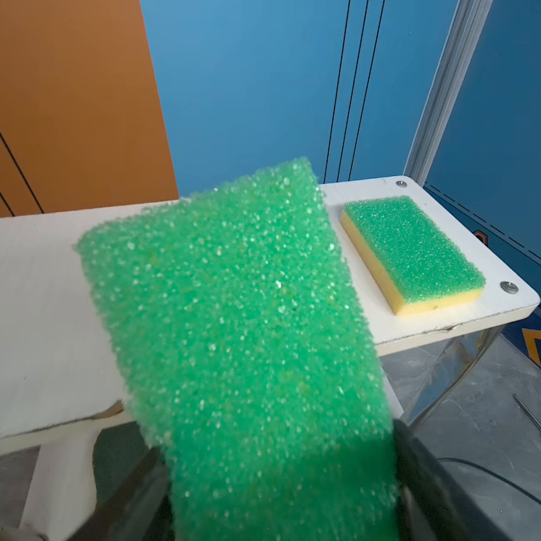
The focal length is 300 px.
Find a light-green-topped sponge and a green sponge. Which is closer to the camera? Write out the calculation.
Light-green-topped sponge: at (423, 273), depth ≈ 22.3 cm
Green sponge: at (219, 277), depth ≈ 8.0 cm
Compare the depths: 8.0 < 22.3
Answer: green sponge
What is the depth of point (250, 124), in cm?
53.9
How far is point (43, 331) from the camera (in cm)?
19.7
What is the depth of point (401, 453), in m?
0.08
